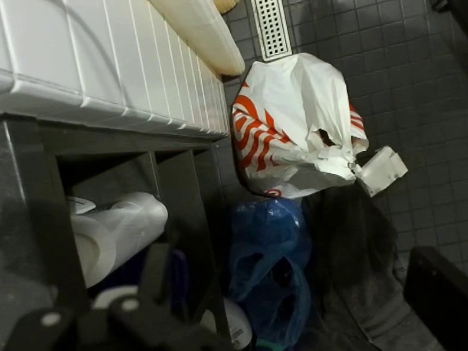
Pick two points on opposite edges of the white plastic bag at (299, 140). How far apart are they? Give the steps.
Real size ≈ 33.0 cm
Edges: (284, 58), (310, 193)
Size in the image = √((310 - 284)² + (193 - 58)²) = 137 px
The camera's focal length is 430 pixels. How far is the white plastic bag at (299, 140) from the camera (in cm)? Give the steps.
Distance = focal length · real size / size in the image = 430 · 33.0 / 137 = 103.6 cm
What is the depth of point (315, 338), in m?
1.179
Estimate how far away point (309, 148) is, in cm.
91.2
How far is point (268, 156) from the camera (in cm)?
93.9
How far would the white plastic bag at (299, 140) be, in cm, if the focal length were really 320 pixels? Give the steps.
Distance = focal length · real size / size in the image = 320 · 33.0 / 137 = 77.1 cm
